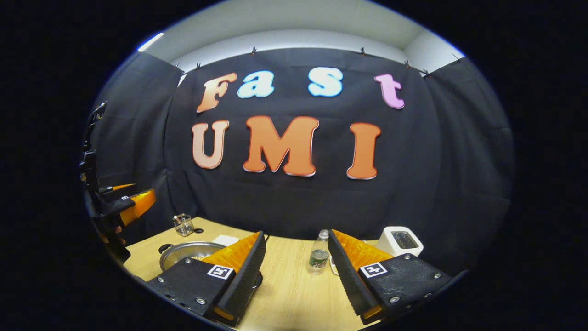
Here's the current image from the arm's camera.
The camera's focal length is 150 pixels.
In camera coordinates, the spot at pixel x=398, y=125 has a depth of 22 in.
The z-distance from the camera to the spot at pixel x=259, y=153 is 27 in.
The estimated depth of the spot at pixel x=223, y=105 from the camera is 28 in.
